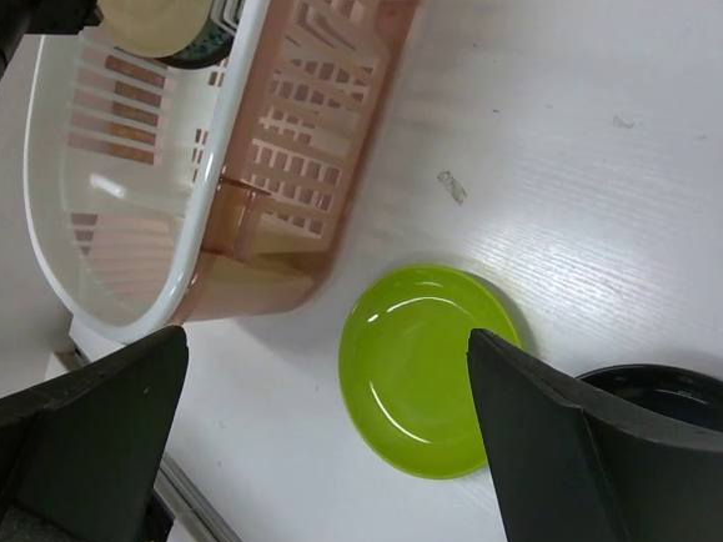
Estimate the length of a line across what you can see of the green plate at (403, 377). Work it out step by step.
Physical size ≈ 15.0 cm
Edges: (395, 465), (451, 268)
Apparent size = √((451 − 395)² + (465 − 268)²) = 205 px
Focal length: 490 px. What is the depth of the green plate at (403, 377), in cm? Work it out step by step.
Distance from the camera = focal length × physical size ÷ apparent size = 490 × 15.0 ÷ 205 = 35.9 cm
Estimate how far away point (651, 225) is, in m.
0.281
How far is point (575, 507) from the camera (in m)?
0.079
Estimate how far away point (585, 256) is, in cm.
30.2
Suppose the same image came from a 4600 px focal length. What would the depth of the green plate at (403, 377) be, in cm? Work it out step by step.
Distance from the camera = focal length × physical size ÷ apparent size = 4600 × 15.0 ÷ 205 = 336.6 cm
